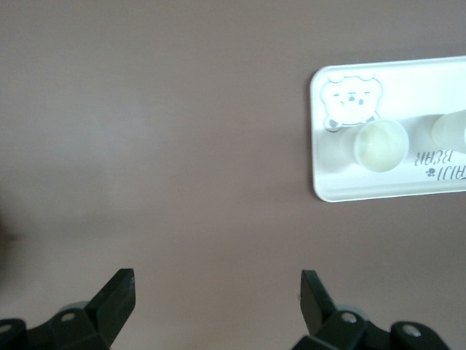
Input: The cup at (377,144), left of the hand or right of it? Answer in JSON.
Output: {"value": "right"}
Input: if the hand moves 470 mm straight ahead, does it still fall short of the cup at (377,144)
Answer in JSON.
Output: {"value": false}
